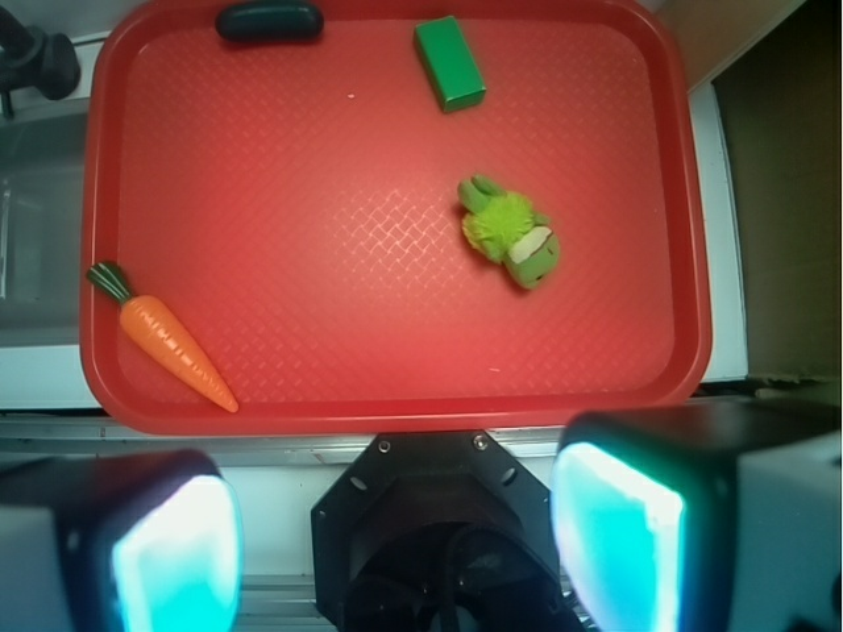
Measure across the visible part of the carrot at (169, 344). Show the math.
Real size ≈ 12.4 cm
Opposite edges: (93, 267), (236, 411)
Size in the image = √((236 - 93)² + (411 - 267)²) = 203 px
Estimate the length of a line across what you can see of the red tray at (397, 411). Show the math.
Real size ≈ 40.9 cm
Opposite edges: (83, 217), (701, 217)
Size in the image = 701 - 83 = 618 px
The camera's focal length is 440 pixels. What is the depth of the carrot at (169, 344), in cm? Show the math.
Distance = focal length × real size / size in the image = 440 × 12.4 / 203 = 26.9 cm
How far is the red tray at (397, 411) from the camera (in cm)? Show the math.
Distance = focal length × real size / size in the image = 440 × 40.9 / 618 = 29.1 cm
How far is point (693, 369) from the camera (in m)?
0.27
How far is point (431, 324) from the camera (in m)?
0.28
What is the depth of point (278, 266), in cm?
28.2
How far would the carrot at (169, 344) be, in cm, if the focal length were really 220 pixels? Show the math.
Distance = focal length × real size / size in the image = 220 × 12.4 / 203 = 13.4 cm
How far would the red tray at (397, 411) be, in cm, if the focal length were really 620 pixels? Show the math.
Distance = focal length × real size / size in the image = 620 × 40.9 / 618 = 41.0 cm
